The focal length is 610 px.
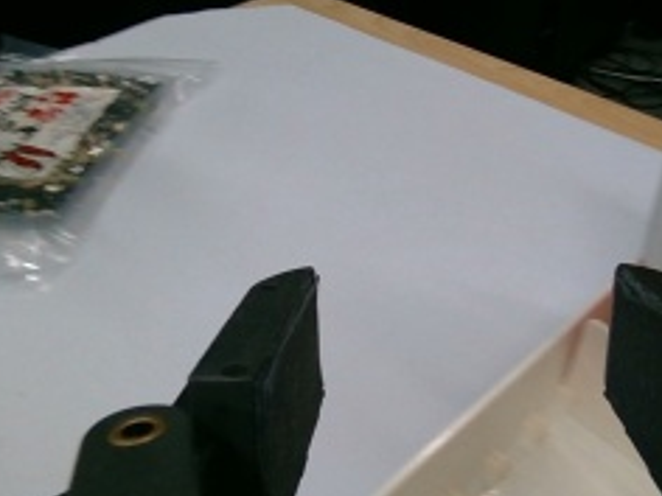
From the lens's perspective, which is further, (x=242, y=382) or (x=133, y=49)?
(x=133, y=49)

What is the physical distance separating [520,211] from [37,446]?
0.289 m

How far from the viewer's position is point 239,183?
0.428 m

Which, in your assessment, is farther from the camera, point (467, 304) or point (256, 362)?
point (467, 304)

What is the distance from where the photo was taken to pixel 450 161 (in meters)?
0.427

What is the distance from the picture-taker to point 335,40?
1.931 ft

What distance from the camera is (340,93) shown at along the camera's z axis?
0.511m

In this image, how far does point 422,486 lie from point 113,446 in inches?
6.51

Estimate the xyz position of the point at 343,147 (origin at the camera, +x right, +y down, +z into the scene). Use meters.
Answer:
(0.011, -0.074, 0.452)

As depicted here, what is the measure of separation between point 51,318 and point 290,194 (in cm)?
15.6

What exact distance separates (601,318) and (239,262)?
0.206m

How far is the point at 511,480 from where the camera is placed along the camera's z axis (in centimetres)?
24.4

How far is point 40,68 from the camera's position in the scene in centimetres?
55.0

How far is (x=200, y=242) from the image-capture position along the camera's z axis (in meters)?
0.385

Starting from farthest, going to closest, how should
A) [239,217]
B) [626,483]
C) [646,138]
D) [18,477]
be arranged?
[646,138]
[239,217]
[18,477]
[626,483]

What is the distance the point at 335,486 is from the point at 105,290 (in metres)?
0.182

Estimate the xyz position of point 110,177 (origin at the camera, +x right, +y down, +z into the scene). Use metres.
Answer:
(-0.147, -0.047, 0.438)

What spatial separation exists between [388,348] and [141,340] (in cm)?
12.8

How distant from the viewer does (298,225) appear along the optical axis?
1.275 feet

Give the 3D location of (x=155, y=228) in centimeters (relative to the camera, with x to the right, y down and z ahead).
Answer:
(-10.7, -1.2, 39.9)

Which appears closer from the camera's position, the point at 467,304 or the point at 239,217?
the point at 467,304

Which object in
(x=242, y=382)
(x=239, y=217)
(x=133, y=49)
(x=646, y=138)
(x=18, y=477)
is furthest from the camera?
(x=133, y=49)

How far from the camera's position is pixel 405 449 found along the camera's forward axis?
265mm
